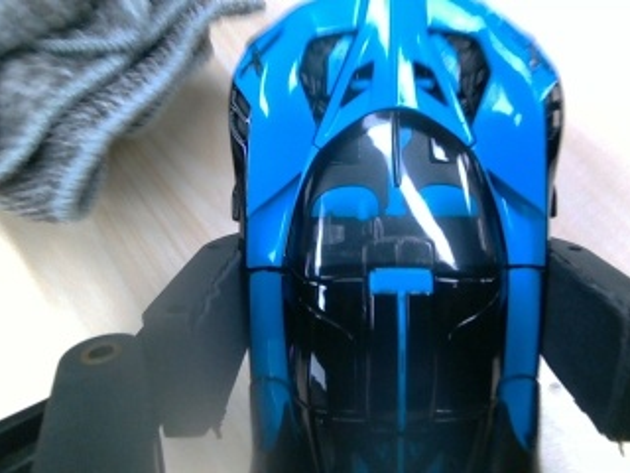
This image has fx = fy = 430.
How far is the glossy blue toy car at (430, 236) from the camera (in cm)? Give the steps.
Actual span: about 5.7 cm
Edges: (241, 236), (546, 236)
Span in pixels = 546 - 241 = 305 px
Distance = focal length * actual span / span in pixels = 430 * 5.7 / 305 = 8.0 cm
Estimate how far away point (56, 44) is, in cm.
12.4
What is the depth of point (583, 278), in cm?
7.5
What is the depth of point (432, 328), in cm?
7.5
